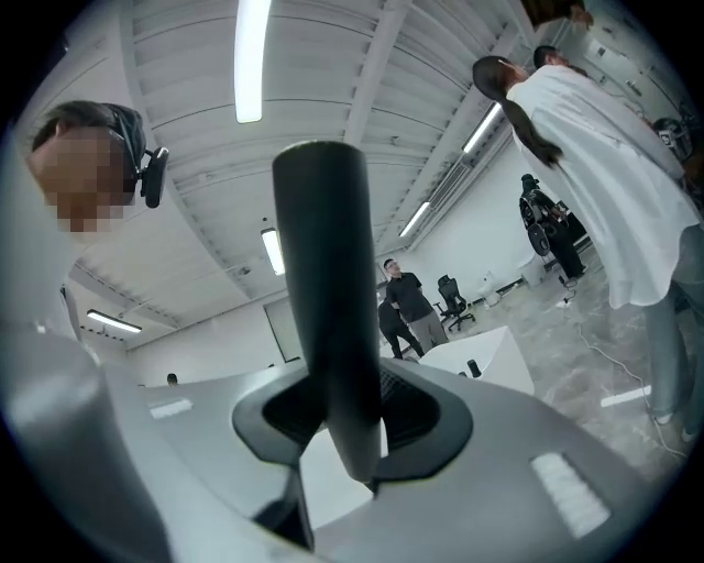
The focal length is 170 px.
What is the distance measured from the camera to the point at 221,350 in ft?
9.18

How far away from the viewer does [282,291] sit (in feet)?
12.62

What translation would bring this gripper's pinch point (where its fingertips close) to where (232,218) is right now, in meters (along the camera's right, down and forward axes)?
(-1.553, -0.796, 1.605)

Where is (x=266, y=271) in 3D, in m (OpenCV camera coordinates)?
(-1.813, -0.131, 3.058)

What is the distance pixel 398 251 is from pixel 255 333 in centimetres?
462.0

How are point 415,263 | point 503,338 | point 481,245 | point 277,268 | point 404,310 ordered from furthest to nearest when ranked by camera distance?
point 415,263 → point 481,245 → point 277,268 → point 404,310 → point 503,338

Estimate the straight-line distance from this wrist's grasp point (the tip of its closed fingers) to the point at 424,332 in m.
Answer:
2.14

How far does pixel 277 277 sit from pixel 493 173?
5.31 metres

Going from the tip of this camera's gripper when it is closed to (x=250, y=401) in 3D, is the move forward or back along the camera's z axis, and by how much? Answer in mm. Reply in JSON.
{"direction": "back", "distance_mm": 63}

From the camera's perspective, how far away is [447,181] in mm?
3039

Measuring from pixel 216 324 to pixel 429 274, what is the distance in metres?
5.97

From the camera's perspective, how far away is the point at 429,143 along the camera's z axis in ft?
6.94

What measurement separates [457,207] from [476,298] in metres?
2.49

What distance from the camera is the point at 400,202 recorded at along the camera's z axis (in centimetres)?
337.3

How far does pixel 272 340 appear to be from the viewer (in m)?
3.29

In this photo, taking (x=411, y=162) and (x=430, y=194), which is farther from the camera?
(x=430, y=194)

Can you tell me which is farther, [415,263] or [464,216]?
[415,263]

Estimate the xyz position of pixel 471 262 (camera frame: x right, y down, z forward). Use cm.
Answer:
(296.5, -39.9, 378.9)

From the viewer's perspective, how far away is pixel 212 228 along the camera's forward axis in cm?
163.8

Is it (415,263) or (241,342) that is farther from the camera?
(415,263)

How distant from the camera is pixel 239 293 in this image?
2.86 metres

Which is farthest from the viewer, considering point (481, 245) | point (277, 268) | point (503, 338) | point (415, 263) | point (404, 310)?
point (415, 263)

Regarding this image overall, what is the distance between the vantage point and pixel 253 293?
3355 millimetres

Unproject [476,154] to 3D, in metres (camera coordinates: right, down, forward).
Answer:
(2.763, -2.852, 2.775)

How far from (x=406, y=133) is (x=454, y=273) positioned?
3765mm

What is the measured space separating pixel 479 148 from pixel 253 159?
4349mm

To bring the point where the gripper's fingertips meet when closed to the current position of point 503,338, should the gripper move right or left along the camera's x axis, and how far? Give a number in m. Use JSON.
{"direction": "right", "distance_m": 0.926}
